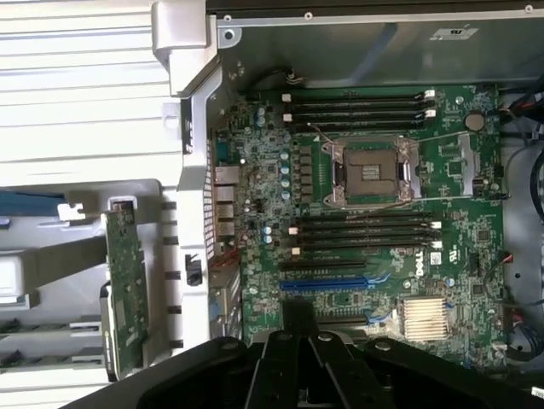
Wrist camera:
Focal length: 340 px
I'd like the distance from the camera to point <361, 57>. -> Point <361, 57> is at a depth of 0.285m.
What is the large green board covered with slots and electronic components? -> A computer motherboard
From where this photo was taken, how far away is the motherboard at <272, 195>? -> The distance from the camera to the motherboard at <272, 195> is 0.357m.
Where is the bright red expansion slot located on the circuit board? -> The brightly coloured expansion slot on the board is blue, not red, and it lies below the lower group of black memory slots.
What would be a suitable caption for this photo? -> Robot gripper above an open desktop computer
